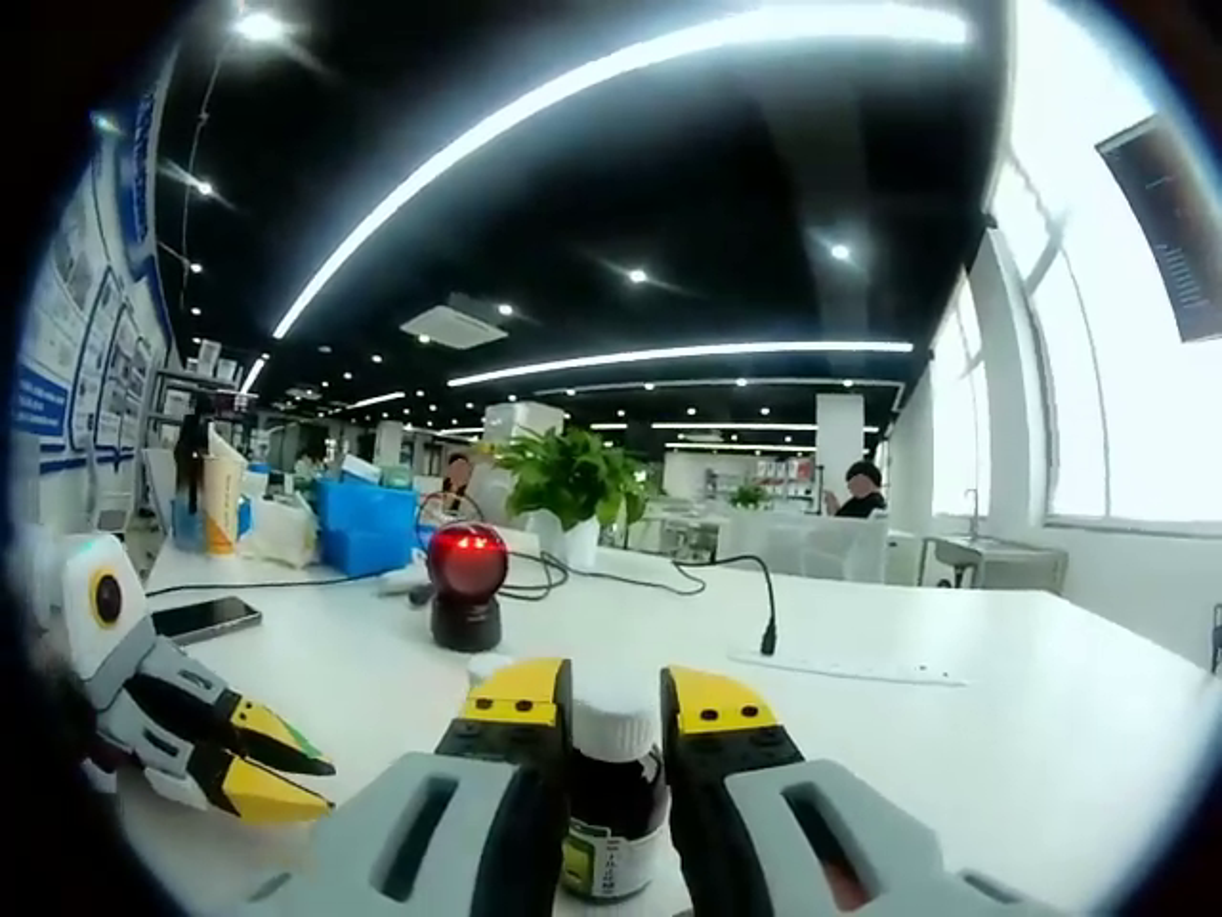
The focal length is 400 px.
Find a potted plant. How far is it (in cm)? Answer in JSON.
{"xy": [575, 478], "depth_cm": 83.8}
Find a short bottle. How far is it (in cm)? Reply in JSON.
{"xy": [617, 782], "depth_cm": 10.8}
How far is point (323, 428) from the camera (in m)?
4.860
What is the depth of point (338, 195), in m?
1.822
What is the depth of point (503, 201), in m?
2.246
